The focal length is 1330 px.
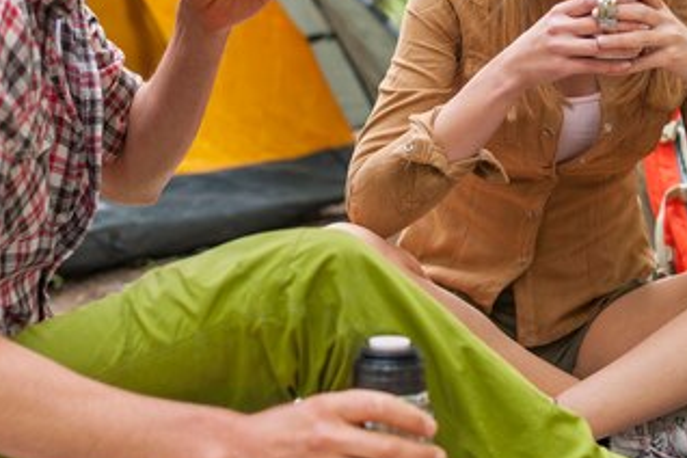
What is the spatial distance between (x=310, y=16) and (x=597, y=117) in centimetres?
220

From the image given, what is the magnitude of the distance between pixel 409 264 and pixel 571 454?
936mm

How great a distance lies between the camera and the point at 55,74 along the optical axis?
6.26ft

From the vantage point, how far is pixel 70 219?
6.70 feet

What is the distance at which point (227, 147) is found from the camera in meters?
4.63

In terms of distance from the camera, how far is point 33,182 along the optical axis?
1806 mm

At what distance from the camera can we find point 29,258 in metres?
1.91

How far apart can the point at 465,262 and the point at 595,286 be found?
275mm

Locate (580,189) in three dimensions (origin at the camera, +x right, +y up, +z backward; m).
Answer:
(0.49, 0.08, -2.76)

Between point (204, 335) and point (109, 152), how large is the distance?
729 mm

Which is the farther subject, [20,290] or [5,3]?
[20,290]

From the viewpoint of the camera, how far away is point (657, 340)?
8.27 feet

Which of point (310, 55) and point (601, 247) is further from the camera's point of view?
point (310, 55)

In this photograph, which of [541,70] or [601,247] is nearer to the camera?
[541,70]

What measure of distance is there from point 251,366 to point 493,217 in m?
1.04

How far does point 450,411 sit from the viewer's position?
5.67 ft

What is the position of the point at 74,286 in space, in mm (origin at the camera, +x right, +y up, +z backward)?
(-842, -178, -4177)

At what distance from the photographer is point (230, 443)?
1.52 m

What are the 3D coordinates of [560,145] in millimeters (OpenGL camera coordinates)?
(436, 167, -2653)

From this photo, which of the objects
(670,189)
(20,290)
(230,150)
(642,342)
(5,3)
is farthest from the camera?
(230,150)

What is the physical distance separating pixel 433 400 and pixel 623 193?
1.23 m

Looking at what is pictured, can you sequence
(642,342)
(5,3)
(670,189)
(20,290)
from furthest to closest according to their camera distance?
(670,189) → (642,342) → (20,290) → (5,3)

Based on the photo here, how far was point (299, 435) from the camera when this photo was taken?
1.50 meters
